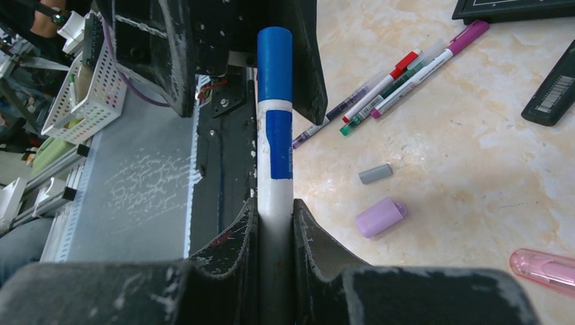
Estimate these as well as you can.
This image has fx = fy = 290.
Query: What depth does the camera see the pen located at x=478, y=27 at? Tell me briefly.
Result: Depth: 29.0 centimetres.
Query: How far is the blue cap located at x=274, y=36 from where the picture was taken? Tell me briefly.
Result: Approximately 11.9 centimetres.
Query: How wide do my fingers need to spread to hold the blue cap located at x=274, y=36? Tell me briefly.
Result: 1.4 centimetres, roughly.
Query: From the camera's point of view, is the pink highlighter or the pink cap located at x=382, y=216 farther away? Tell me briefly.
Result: The pink cap is further away.
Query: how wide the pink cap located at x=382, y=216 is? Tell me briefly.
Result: Maybe 2.3 centimetres.
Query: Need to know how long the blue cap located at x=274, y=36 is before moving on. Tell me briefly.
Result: Roughly 3.0 centimetres at its longest.
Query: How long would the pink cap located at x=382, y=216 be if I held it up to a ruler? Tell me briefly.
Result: 4.5 centimetres end to end.
